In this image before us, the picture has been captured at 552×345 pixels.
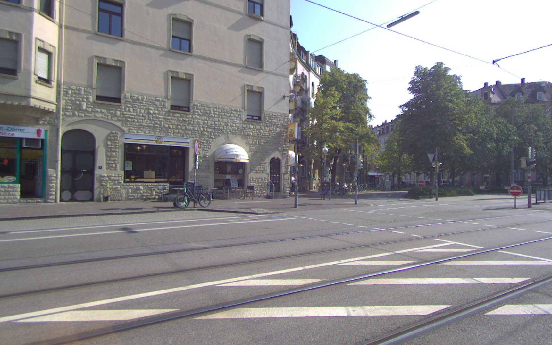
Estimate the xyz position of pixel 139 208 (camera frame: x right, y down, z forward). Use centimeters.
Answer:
(-601, 151, 1393)

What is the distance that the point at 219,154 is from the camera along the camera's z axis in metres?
19.4

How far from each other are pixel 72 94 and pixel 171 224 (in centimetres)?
1041

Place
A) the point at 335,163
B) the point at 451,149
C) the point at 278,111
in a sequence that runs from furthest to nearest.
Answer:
1. the point at 335,163
2. the point at 451,149
3. the point at 278,111

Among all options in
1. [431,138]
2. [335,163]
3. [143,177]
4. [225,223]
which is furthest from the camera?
[335,163]

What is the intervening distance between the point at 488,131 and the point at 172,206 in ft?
115

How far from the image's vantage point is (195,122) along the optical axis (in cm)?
1934

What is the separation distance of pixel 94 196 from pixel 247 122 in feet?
32.7

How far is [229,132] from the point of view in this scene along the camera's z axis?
20544mm

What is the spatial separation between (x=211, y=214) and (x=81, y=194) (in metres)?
7.78

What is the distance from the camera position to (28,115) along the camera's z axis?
48.5 ft

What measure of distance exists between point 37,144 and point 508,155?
45839 mm

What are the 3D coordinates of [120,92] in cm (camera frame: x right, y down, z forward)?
(-848, -418, 1714)

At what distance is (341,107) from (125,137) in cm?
2493

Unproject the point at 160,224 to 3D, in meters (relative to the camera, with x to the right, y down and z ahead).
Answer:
(-3.79, 1.65, 10.34)

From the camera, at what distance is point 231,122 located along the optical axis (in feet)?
67.5

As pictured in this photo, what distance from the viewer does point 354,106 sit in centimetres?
3735

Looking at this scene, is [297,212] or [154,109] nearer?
[297,212]

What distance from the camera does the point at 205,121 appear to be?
1970cm

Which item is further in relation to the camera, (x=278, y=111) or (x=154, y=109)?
(x=278, y=111)

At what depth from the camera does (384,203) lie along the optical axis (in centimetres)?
1907

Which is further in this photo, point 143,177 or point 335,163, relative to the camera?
point 335,163

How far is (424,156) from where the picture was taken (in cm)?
3232
